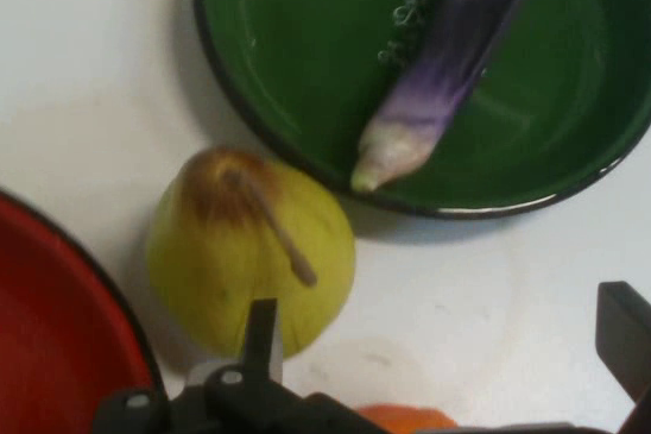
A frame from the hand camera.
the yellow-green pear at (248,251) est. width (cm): 7.4
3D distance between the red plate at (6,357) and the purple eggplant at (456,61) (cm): 21.8
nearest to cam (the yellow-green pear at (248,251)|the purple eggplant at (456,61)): yellow-green pear
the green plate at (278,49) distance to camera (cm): 34.0
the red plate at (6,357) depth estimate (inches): 10.9
